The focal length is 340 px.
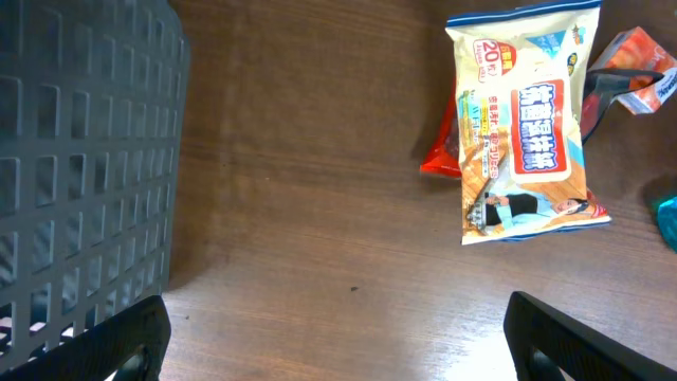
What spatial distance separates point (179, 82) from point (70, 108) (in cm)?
16.4

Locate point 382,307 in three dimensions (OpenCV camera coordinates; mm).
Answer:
(51, 138, 409)

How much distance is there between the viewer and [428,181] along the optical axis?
38.9cm

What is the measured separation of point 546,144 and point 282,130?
262mm

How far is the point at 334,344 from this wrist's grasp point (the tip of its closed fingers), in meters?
0.355

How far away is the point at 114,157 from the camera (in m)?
0.256

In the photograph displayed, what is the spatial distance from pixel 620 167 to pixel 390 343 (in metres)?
0.333

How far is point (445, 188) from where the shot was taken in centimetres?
39.0

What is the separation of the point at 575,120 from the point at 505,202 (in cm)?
9.3

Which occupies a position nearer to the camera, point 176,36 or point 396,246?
point 176,36

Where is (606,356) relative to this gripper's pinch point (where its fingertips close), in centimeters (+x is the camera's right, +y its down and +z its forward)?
(5.1, -0.3, -3.1)

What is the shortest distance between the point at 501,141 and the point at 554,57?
8.1cm

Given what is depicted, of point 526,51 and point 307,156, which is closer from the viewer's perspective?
point 526,51

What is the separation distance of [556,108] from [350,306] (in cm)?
29.7

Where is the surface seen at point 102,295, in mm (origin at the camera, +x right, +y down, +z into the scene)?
(-187, 82, 267)

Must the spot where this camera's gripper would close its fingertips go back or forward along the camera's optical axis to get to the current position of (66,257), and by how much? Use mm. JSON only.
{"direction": "forward", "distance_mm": 125}

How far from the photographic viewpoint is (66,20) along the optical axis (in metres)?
0.188

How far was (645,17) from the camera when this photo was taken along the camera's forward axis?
0.363 meters

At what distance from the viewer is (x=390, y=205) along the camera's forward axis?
1.291ft

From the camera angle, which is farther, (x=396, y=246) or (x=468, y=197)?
(x=396, y=246)

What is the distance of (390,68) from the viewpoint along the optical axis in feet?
1.228

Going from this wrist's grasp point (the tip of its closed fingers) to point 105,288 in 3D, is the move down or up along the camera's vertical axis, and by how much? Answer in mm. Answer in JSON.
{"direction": "down", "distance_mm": 43}

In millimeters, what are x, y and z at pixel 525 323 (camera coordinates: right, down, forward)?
(46, 33, 85)

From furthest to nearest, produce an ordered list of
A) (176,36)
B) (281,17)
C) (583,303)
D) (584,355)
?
1. (583,303)
2. (281,17)
3. (176,36)
4. (584,355)

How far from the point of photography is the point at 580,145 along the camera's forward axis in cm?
29.7

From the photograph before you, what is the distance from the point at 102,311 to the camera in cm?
26.9

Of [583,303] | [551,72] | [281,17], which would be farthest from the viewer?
[583,303]
